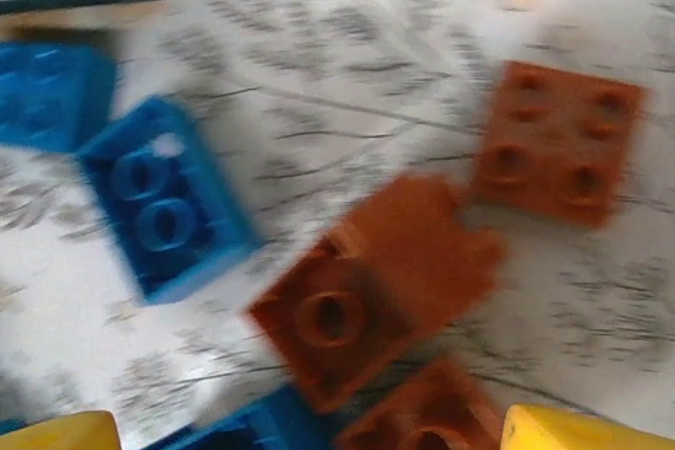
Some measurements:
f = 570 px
1. If I'm facing the camera, should I look to my right or left of the orange lego at <398, 269> to find the orange-brown lego at <550, 160>?
left
2. When passing the orange lego at <398, 269> over to the orange-brown lego at <550, 160>, does the object travel leftward in the photo?
no
3. To centre the blue lego at <179, 222> in the photo, should the blue lego at <179, 222> be slid right or left, as seen from the camera?
right
